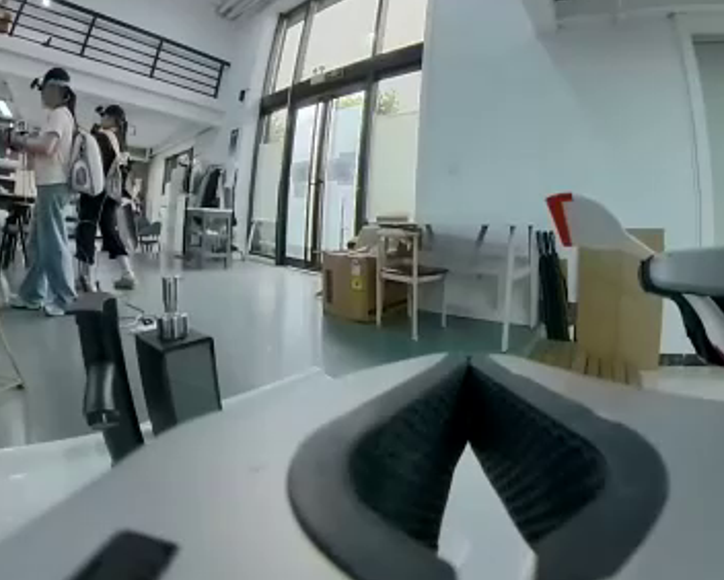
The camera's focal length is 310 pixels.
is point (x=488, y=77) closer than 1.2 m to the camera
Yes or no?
No

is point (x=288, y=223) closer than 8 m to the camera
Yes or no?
Yes

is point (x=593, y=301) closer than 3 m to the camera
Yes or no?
Yes

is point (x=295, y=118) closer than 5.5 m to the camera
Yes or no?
Yes

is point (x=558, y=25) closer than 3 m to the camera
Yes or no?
Yes

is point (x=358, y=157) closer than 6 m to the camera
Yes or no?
Yes

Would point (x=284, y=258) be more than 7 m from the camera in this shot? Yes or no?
No

